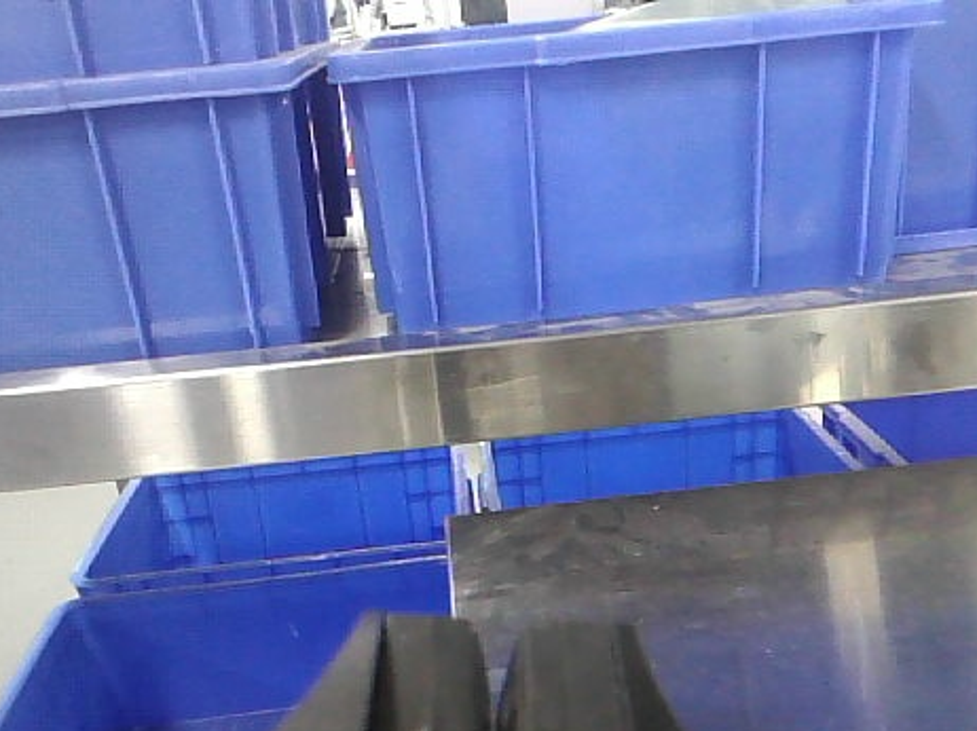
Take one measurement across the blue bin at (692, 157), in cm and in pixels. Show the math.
Physical size ≈ 32.6 cm
Edge pixels: (359, 186), (903, 140)
Size in pixels = √((903 - 359)² + (186 - 140)²) = 546 px
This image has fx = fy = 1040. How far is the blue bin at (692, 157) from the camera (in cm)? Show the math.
Distance from the camera = focal length × physical size / size in pixels = 1040 × 32.6 / 546 = 62.1 cm
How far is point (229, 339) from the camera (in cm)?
64.0
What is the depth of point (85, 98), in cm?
56.5
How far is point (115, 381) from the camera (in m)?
0.60
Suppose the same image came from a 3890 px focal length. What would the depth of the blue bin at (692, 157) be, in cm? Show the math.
Distance from the camera = focal length × physical size / size in pixels = 3890 × 32.6 / 546 = 232.3 cm
